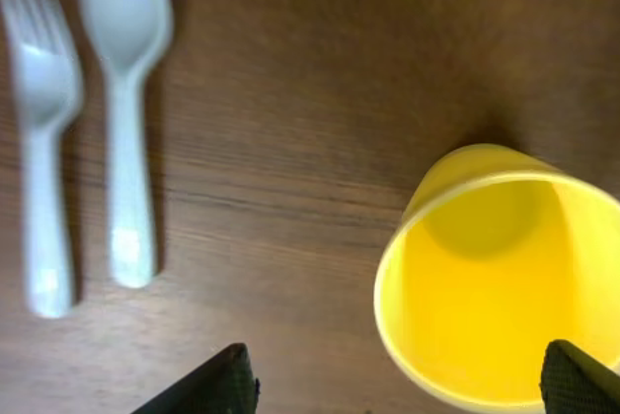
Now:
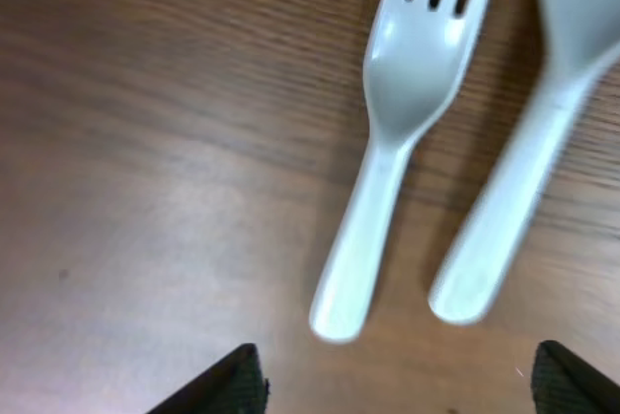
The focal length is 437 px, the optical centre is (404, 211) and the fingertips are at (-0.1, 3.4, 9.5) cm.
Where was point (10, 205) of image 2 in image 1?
out of view
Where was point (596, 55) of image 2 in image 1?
[131, 65]
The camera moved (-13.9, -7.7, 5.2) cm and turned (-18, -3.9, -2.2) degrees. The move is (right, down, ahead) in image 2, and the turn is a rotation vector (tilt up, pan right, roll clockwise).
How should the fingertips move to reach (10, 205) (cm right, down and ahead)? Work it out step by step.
In image 1: out of view, so can't triangulate
Depth ~ 16.8 cm
Right of the camera ~ -15.4 cm
Down from the camera ~ -0.2 cm
Offset = (right, down, depth) - fingertips = (-15.4, -0.2, 16.8) - (-0.1, 3.4, 9.5) = (-15.3, -3.6, 7.3) cm
Between the fingers? no
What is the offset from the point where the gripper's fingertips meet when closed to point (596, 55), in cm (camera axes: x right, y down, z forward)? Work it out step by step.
In image 1: (131, 65)
Lens distortion: small
Without the rotation = (131, 65) rotated by (18, 3.9, 2.2) degrees = (136, -113)
Disparity in x = 136 - 596 = -460 px
Pixels from centre = 136 - 404 = -268 px
Depth = (focal length * move right - pixels from centre * move ahead) / disparity = (437 * (-13.9) - (-268) * 5.2) / (-460) = (-6074.3 - (-1393.6)) / (-460) = -4680.7 / (-460) = 10.2 cm
Right of the camera = (x - centre x) * depth / focal length = (596 - 404) * 10.2 / 437 = 4.5 cm
Down from the camera = (y - centre y) * depth / focal length = (55 - 211) * 10.2 / 437 = -3.6 cm
Offset = (right, down, depth) - fingertips = (4.5, -3.6, 10.2) - (-0.1, 3.4, 9.5) = (4.6, -7.0, 0.7) cm
Between the fingers? no
